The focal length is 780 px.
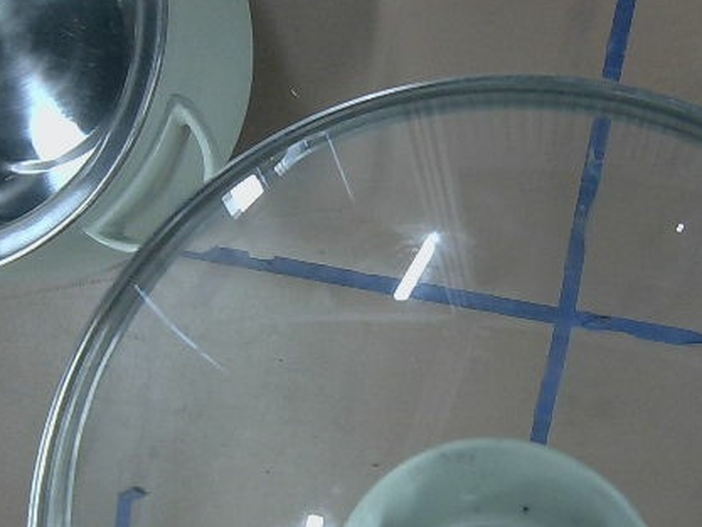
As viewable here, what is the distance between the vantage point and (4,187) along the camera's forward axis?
0.438 m

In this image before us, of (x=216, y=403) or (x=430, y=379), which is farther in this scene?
(x=430, y=379)

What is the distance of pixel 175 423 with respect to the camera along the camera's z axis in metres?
0.407

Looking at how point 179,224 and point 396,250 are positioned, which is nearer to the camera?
point 179,224

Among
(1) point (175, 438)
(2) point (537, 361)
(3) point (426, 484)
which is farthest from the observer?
(2) point (537, 361)

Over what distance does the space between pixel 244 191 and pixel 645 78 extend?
0.294 m

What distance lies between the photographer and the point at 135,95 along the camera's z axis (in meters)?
0.334

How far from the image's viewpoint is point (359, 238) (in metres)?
0.402

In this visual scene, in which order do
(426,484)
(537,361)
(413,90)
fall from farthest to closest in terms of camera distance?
(537,361) > (413,90) > (426,484)

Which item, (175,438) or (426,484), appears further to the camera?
(175,438)

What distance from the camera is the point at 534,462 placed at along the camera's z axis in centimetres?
15.8

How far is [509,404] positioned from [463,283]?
0.253 ft

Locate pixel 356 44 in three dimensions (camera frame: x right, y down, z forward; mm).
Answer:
(3, -123, 452)

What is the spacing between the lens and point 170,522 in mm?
412

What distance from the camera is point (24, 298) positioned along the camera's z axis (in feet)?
1.630

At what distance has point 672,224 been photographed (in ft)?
1.337

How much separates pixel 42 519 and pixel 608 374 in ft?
1.056

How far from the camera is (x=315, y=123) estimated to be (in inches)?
8.15

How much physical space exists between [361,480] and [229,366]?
0.346 ft

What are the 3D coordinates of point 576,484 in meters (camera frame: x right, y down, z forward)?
(0.046, 0.045, 0.155)

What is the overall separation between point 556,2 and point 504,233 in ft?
0.425

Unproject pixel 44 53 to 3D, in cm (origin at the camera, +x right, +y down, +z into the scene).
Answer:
(-16.1, -11.0, 43.8)

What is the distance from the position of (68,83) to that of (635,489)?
38.8 cm
